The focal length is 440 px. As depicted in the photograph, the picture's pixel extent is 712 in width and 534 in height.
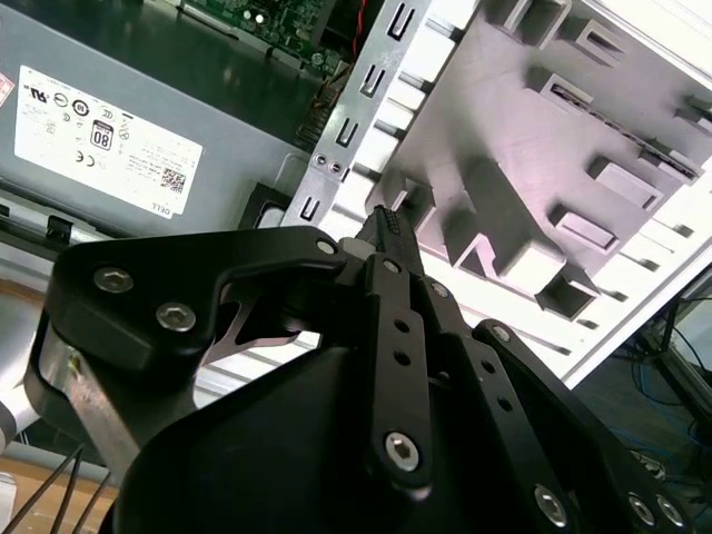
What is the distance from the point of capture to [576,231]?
368 millimetres

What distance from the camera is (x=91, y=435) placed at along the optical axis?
0.250ft

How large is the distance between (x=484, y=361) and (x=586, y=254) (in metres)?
0.342

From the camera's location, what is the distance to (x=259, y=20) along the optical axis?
28.3cm

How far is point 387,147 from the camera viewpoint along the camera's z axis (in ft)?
1.153

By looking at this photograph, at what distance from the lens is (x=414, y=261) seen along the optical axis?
0.455 ft

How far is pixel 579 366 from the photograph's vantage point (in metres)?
0.472

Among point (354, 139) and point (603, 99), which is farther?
point (603, 99)

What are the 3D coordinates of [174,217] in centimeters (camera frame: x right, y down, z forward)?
(-8.7, -2.2, 21.3)

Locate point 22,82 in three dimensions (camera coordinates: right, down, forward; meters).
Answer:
(-0.138, -0.075, 0.182)

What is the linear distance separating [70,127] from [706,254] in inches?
19.25

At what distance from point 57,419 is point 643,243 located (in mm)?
442

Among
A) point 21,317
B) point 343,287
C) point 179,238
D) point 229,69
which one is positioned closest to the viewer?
point 179,238

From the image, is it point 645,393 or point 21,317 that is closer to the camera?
point 21,317

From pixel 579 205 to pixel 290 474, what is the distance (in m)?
0.368

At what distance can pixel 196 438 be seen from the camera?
2.41 inches

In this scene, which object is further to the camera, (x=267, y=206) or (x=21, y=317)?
(x=21, y=317)

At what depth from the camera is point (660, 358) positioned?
1.085 metres

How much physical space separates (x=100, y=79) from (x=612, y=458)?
8.49 inches

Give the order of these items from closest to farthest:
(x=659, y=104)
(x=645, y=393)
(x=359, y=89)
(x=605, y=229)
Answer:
1. (x=359, y=89)
2. (x=659, y=104)
3. (x=605, y=229)
4. (x=645, y=393)

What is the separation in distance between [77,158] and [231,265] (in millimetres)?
151

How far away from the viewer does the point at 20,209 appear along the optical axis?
0.664ft

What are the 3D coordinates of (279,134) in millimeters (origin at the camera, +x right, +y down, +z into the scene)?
(-33, -58, 196)
